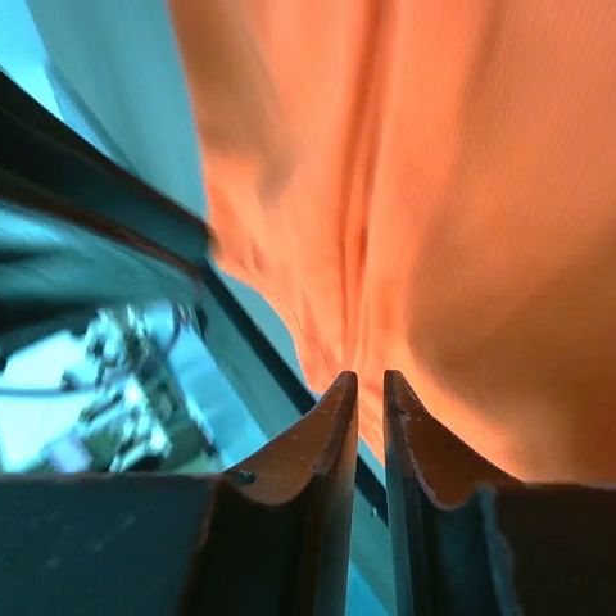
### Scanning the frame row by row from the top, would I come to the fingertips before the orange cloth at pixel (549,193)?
No

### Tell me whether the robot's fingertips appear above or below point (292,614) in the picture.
Above

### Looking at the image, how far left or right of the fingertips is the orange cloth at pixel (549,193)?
Right by 3.5 centimetres

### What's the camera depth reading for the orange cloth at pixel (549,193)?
Roughly 9.3 centimetres

